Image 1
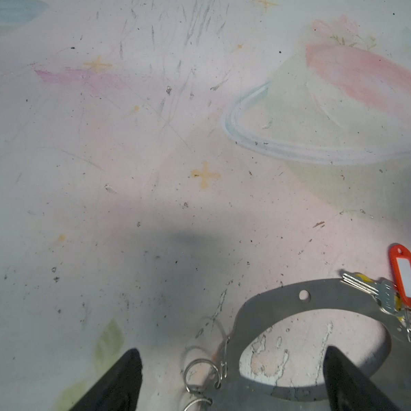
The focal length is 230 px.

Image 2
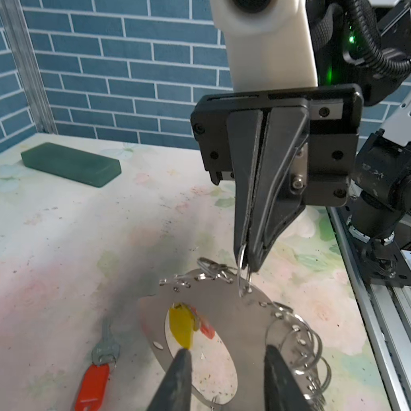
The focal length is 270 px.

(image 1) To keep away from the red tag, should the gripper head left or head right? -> Left.
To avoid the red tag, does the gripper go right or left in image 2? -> Right.
